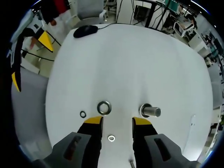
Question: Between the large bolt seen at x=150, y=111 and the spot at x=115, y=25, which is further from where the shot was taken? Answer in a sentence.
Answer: Of the spot at x=115, y=25 and the large bolt seen at x=150, y=111, the one farther from the camera is the spot at x=115, y=25.

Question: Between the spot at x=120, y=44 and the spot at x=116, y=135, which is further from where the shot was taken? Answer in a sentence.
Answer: Of the spot at x=116, y=135 and the spot at x=120, y=44, the one farther from the camera is the spot at x=120, y=44.

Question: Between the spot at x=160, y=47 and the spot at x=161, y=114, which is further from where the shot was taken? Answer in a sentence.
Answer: Of the spot at x=161, y=114 and the spot at x=160, y=47, the one farther from the camera is the spot at x=160, y=47.

